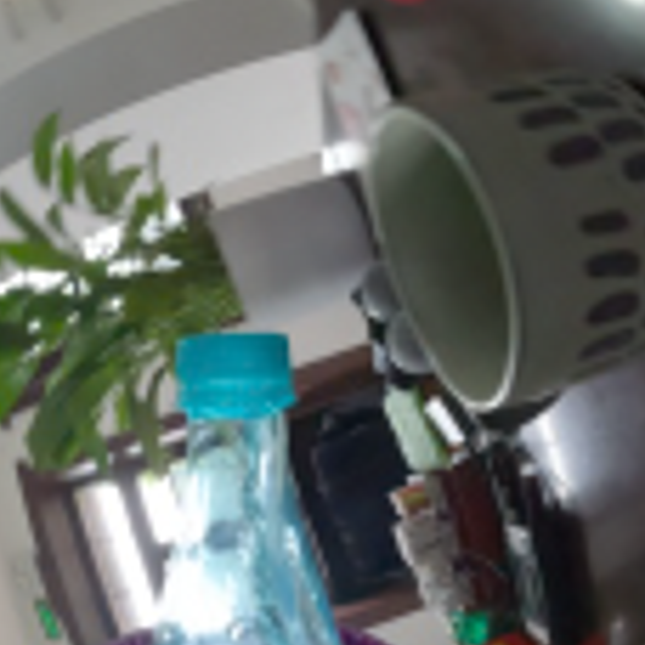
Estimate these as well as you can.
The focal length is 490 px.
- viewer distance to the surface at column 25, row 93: 1067mm
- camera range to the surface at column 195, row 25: 1100mm
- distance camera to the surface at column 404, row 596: 3065mm
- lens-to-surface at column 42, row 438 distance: 516mm
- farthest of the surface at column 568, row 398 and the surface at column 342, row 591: The surface at column 342, row 591
